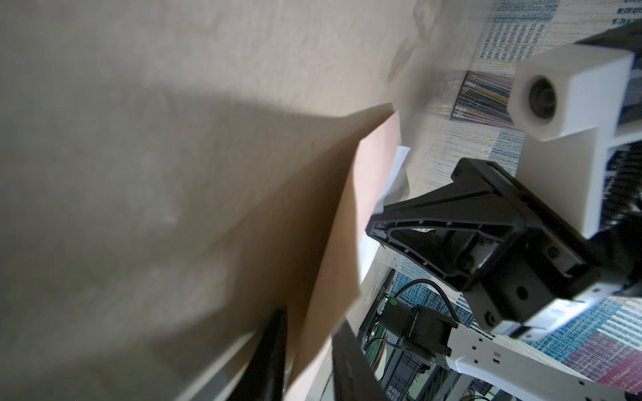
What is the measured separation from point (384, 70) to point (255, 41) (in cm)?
7.3

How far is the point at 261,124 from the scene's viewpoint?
0.052m

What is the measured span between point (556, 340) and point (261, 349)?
34.73 inches

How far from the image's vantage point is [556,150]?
0.119 m

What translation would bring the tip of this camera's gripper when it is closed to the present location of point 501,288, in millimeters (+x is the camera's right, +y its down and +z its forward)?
(120, 4, 44)

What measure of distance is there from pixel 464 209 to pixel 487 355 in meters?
0.365

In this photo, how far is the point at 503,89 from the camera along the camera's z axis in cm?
36.8

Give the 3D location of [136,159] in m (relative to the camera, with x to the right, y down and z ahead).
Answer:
(-0.026, -0.005, 0.034)

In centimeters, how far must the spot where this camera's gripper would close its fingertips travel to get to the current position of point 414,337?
41.5

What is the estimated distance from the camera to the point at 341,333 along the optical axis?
7.6 cm

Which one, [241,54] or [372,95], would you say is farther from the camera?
[372,95]

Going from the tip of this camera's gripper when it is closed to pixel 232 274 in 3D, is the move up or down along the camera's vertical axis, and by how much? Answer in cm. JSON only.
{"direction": "up", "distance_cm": 3.0}

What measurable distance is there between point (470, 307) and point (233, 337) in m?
0.156

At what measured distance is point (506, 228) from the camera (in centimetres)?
12.5

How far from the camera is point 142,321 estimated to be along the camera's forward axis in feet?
0.146

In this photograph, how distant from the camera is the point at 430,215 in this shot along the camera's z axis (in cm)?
13.7

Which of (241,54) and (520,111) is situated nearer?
(241,54)

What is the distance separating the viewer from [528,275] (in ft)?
0.407

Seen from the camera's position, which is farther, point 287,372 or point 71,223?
point 287,372

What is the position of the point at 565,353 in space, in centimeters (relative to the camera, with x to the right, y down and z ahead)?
(65.6, 38.0, 57.5)

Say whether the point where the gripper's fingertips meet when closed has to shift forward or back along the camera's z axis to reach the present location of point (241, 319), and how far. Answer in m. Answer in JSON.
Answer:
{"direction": "back", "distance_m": 0.021}

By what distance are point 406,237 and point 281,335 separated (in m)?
0.112

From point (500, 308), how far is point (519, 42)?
613 mm

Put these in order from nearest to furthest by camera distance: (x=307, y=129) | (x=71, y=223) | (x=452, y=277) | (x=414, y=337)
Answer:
1. (x=71, y=223)
2. (x=307, y=129)
3. (x=452, y=277)
4. (x=414, y=337)

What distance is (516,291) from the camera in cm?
12.9

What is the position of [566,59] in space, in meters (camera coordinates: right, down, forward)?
(0.110, -0.053, 0.095)

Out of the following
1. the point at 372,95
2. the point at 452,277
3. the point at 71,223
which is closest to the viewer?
the point at 71,223
